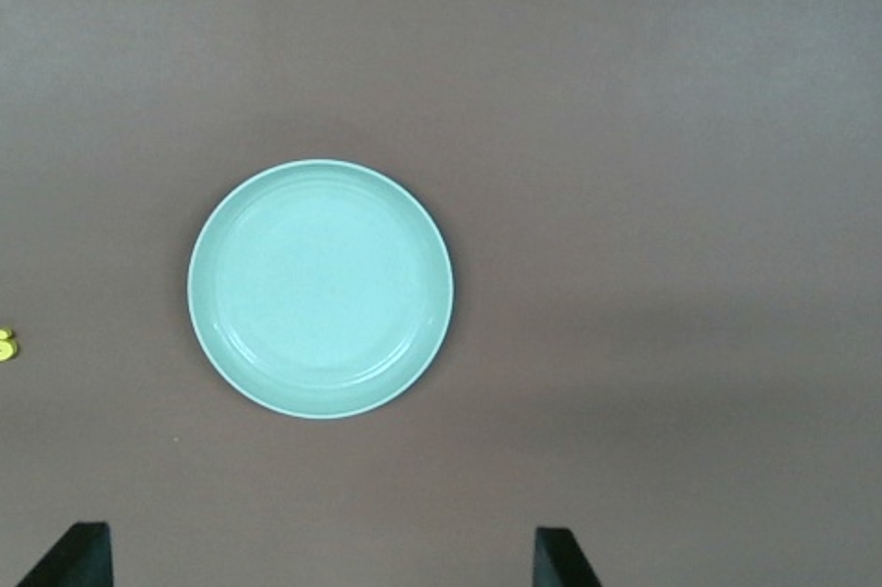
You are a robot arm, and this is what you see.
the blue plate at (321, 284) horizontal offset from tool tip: 1.1 inches left.
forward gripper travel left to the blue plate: 15.6 inches.
